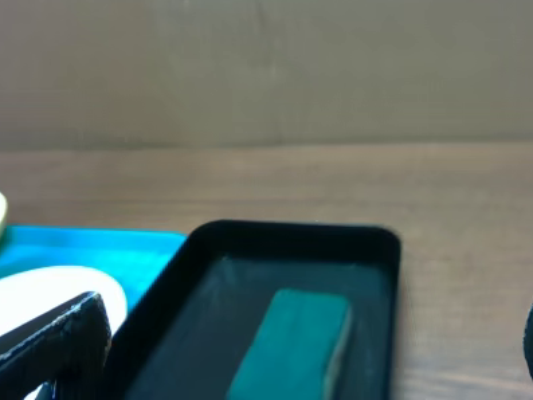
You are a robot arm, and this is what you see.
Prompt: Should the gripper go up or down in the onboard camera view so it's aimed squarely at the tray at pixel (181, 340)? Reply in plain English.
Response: Direction: down.

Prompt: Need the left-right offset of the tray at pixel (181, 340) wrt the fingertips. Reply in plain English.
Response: Should be 10.1 centimeters to the left.

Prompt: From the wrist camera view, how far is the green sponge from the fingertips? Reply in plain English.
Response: My estimate: 19.7 centimeters.

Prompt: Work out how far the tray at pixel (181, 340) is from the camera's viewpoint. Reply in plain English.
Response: 32.7 centimeters, roughly.

